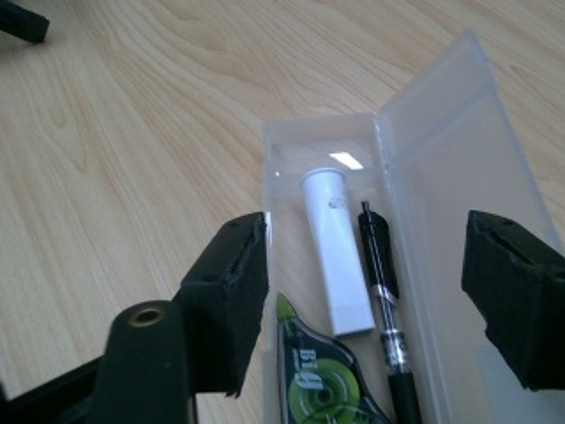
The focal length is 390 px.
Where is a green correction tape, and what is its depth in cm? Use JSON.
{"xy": [327, 398], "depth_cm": 16.6}
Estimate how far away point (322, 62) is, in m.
0.294
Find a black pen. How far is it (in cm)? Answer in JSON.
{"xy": [373, 225], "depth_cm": 21.1}
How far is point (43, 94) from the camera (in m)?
0.283
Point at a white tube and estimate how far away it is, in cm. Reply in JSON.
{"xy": [350, 313], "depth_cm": 17.9}
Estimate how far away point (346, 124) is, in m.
0.260
